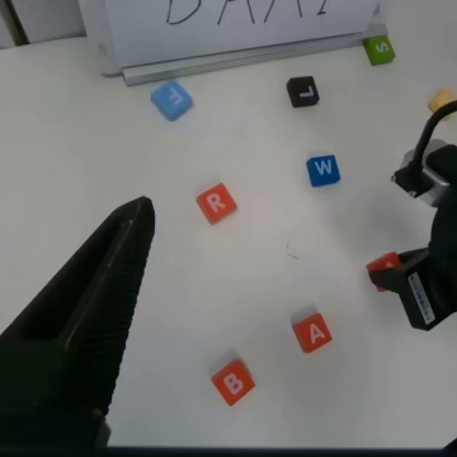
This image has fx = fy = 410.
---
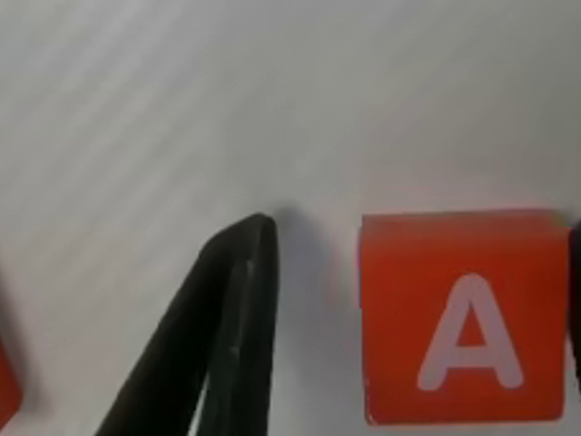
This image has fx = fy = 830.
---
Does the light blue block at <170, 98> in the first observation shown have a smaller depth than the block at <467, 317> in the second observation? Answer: No.
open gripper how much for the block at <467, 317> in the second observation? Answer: Approximately 0.029 meters.
